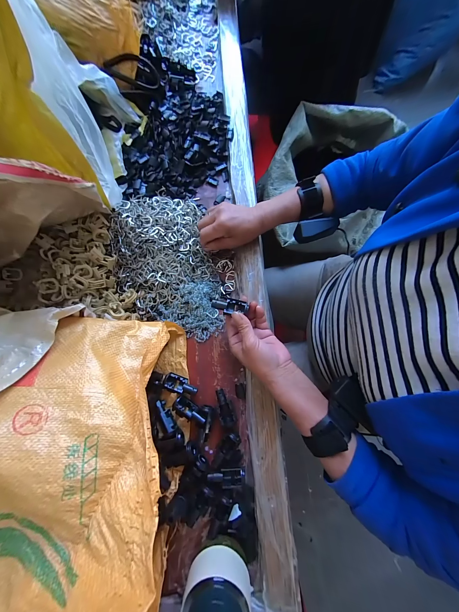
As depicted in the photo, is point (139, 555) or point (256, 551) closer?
point (139, 555)

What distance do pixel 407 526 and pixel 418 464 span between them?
0.07 metres

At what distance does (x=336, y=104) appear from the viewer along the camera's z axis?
1.877ft

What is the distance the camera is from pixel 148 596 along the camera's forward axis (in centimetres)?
15.9

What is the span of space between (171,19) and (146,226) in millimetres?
531

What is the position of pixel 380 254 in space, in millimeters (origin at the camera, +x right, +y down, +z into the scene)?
(159, -54, 241)

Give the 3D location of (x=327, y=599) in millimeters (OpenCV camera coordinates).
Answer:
(377, 1127, 879)

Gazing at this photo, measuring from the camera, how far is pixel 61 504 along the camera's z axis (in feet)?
0.67

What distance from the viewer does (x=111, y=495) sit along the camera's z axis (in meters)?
0.22

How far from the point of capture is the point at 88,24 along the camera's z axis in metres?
0.38

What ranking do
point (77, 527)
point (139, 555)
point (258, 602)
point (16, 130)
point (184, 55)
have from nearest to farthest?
point (139, 555) → point (77, 527) → point (16, 130) → point (258, 602) → point (184, 55)

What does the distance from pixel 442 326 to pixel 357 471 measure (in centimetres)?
18.2

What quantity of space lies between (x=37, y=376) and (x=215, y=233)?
28.8 cm

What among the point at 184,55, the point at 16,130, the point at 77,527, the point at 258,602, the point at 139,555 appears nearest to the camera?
the point at 139,555

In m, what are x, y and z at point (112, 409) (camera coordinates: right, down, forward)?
(-0.128, 0.113, 0.250)

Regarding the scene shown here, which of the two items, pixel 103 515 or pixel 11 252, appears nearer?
pixel 103 515

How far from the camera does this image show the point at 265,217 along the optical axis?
36.2 cm

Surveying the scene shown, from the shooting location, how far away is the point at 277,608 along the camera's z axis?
29.2cm

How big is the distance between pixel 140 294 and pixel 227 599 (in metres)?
0.39

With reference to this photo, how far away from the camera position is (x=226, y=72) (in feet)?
1.82

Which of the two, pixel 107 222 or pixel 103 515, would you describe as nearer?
pixel 103 515

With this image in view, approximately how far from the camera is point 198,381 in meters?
0.37

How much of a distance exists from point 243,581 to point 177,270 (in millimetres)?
414
